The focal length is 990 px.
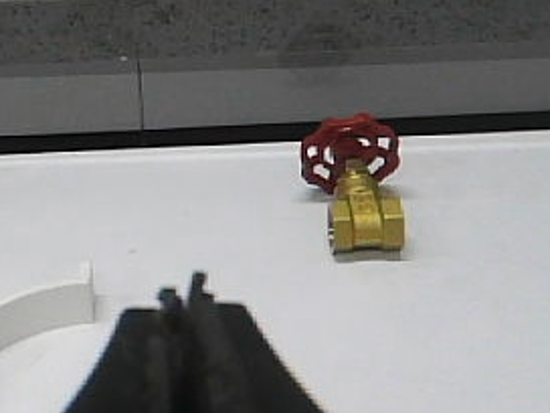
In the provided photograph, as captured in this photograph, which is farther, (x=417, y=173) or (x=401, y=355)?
(x=417, y=173)

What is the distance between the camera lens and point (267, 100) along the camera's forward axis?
1.937ft

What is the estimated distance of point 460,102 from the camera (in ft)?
1.970

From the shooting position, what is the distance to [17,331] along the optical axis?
43.1 centimetres

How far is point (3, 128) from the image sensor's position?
1.930 feet

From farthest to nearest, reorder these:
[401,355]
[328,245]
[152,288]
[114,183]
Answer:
[114,183]
[328,245]
[152,288]
[401,355]

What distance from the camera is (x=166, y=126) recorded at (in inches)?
23.47

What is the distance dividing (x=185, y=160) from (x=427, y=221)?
0.148 meters

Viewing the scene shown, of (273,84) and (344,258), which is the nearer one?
(344,258)

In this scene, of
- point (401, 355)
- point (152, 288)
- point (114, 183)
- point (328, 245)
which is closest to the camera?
point (401, 355)

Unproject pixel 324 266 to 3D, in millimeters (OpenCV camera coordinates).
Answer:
(23, 28, 481)

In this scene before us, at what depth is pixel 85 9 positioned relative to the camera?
55.0 cm

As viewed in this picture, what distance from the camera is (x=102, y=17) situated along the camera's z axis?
1.817 feet

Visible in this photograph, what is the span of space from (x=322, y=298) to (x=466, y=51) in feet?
0.659

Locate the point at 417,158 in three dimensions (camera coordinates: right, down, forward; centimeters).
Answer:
(8.1, -2.8, 57.8)

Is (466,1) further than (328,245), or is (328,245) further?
(466,1)

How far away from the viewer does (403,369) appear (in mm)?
414

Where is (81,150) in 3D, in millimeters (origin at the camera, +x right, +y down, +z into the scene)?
(-118, -34, 600)

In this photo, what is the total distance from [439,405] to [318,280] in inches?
3.78

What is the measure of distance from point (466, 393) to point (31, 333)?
18.5cm

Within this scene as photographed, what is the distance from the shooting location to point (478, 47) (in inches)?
22.88

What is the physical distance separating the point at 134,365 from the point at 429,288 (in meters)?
0.368

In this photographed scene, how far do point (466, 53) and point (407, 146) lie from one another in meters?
0.063
